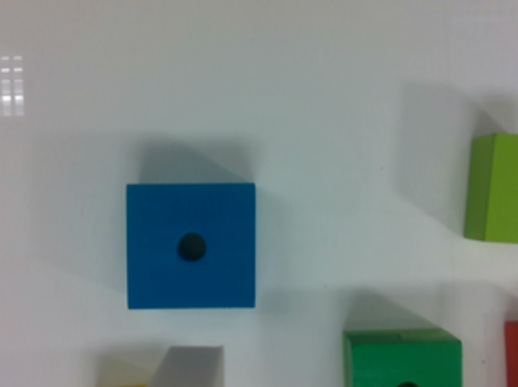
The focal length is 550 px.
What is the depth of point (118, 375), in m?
0.334
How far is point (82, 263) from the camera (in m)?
0.331
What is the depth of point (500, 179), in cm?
30.2
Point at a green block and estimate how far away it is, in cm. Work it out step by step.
Pixel: (504, 170)
Endpoints: (499, 242), (509, 134)
Size in the image = sqrt((509 - 499)^2 + (242 - 134)^2) = 108 px
Physical size ≈ 5.8 cm
Depth = focal length * physical size / size in the image = 550 * 5.8 / 108 = 29.5 cm
